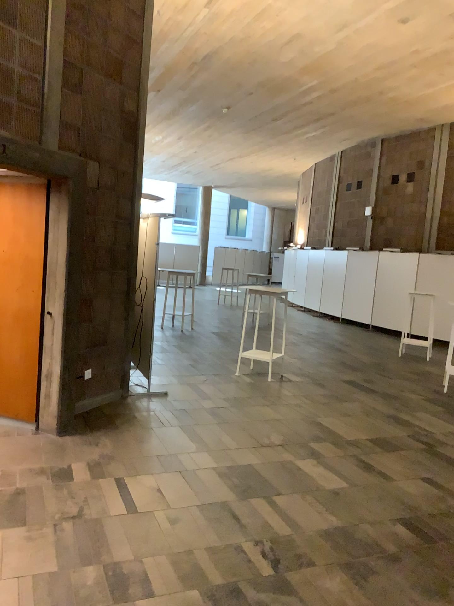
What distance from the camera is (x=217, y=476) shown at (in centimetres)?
357

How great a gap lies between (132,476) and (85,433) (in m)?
0.91

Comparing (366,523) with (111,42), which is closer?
(366,523)

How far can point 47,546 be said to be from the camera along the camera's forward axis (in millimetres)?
2592

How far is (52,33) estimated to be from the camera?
3996 millimetres

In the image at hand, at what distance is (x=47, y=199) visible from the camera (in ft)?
13.4

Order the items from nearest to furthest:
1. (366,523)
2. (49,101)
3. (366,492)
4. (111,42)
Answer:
(366,523) < (366,492) < (49,101) < (111,42)

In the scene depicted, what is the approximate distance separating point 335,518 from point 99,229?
10.5ft

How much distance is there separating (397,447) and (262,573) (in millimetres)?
2305

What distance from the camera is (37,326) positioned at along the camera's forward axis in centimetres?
419

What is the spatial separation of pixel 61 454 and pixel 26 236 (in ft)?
5.82

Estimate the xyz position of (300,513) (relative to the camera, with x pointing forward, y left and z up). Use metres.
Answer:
(3.13, -0.46, -1.34)

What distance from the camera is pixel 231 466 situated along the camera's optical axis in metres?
3.75

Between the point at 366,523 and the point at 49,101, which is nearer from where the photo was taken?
the point at 366,523

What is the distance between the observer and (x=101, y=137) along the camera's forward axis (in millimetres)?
4684

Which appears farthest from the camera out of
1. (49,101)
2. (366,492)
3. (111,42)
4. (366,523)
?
(111,42)

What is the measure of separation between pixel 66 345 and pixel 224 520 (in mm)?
1988

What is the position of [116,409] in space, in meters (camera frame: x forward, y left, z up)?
(4.88, 1.06, -1.09)

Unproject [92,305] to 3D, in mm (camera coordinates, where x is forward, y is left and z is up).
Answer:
(4793, 1270, -85)

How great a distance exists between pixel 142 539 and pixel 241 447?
153 centimetres

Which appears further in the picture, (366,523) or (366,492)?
(366,492)

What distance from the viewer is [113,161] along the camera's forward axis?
4875mm

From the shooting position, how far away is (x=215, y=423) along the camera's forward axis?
4645 millimetres
